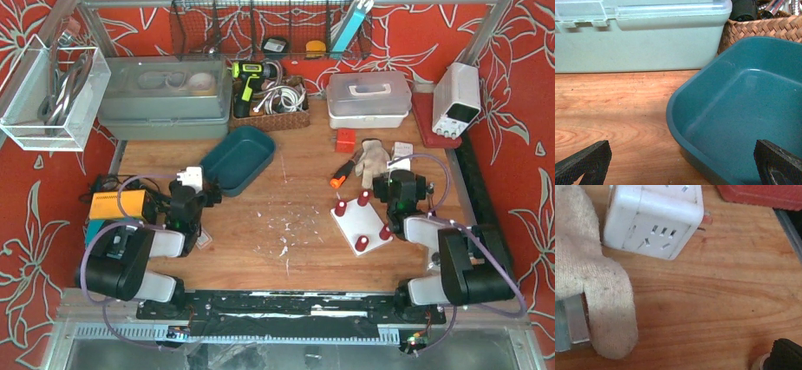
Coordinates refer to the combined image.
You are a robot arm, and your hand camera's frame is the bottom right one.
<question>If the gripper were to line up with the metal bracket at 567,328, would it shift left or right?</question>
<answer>left</answer>
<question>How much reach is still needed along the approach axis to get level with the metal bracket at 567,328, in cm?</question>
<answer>4.2</answer>
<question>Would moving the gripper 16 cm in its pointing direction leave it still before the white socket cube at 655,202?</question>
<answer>nope</answer>
